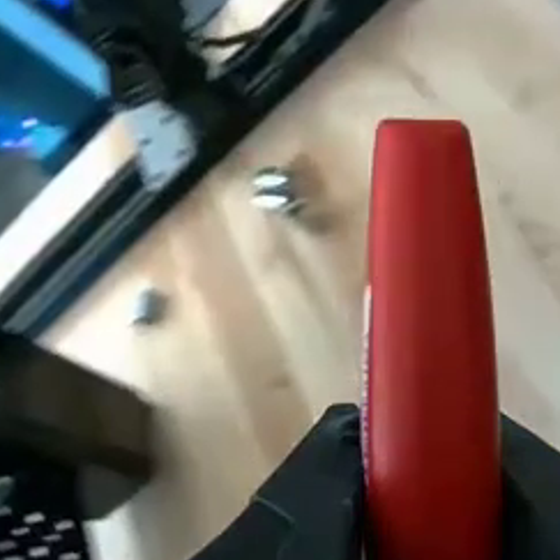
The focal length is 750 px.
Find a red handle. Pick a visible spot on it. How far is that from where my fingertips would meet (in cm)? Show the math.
Where the fingertips would meet: pixel (424, 441), depth ≈ 11.0 cm
Red handle: pixel (425, 397), depth ≈ 7.9 cm
Forward = object depth - fingertip depth = 7.9 - 11.0 = -3.1 cm
Right of the fingertips ≈ -0.3 cm
Down from the fingertips ≈ -1.0 cm
Total distance = √(forward² + right² + down²) = √((-3.1)² + (-0.3)² + (-1.0)²) = 3.3 cm
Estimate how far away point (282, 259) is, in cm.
55.1
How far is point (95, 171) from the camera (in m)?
0.728
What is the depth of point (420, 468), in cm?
7.7
